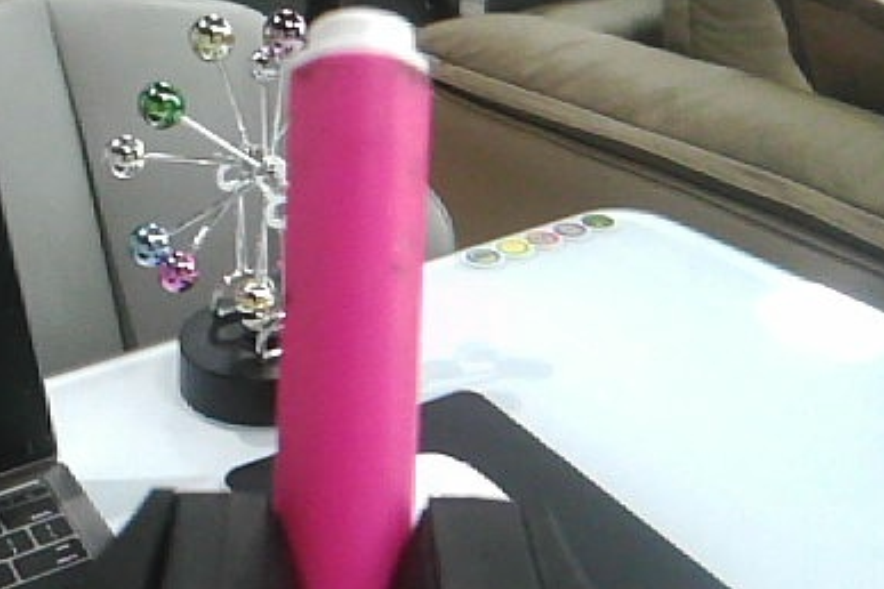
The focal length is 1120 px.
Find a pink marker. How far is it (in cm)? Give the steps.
Position in the image: (359, 76)
Endpoints: (278, 466), (412, 470)
Span in the image = √((412 − 278)² + (470 − 466)²) = 134 px
True span ≈ 1.4 cm
Depth = focal length × true span ÷ span in the image = 1120 × 1.4 ÷ 134 = 11.7 cm
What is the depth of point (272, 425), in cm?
62.8
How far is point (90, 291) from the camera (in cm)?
85.1
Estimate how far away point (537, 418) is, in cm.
63.2
